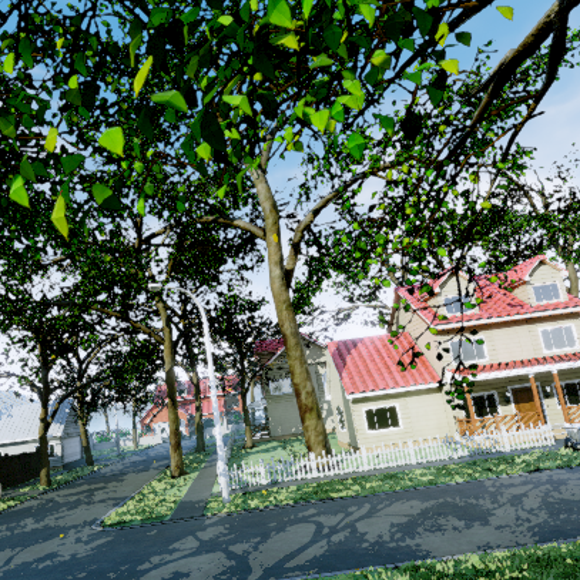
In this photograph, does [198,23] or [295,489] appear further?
[295,489]

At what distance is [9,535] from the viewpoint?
1572cm

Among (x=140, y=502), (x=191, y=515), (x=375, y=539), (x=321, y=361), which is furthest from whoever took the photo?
(x=321, y=361)

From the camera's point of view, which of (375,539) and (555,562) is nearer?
(555,562)

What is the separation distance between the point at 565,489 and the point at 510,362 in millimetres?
12071

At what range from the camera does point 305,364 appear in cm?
2260

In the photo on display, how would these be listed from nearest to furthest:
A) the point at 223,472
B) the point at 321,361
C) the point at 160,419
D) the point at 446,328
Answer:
the point at 223,472
the point at 446,328
the point at 321,361
the point at 160,419

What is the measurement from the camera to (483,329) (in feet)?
85.6

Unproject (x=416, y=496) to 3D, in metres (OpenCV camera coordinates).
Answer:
(4.11, 6.89, 15.09)

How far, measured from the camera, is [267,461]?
2609 centimetres

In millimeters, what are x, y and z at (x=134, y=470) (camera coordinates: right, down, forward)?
(-11684, 13615, 32046)

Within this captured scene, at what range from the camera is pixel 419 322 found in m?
27.8

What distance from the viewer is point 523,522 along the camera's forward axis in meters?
11.4

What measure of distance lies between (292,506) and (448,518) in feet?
18.0

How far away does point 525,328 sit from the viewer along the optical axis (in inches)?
1037

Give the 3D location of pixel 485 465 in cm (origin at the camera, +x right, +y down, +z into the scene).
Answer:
(760, 703, 1847)

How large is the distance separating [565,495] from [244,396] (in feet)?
88.0

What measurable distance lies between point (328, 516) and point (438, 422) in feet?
44.5

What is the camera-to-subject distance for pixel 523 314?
26.0m

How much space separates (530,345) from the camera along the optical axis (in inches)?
1029

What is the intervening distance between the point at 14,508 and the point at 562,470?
25120 millimetres

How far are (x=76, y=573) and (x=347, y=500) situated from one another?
29.2 feet
